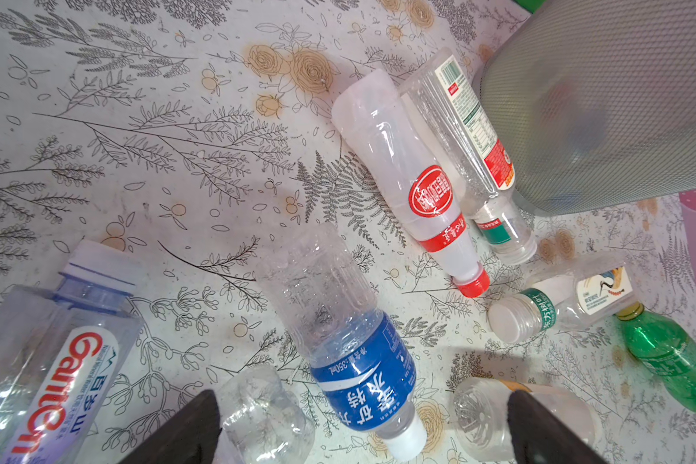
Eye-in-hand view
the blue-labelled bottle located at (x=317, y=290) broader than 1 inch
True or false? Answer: True.
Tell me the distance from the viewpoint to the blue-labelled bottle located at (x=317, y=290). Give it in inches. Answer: Its depth is about 9.5 inches.
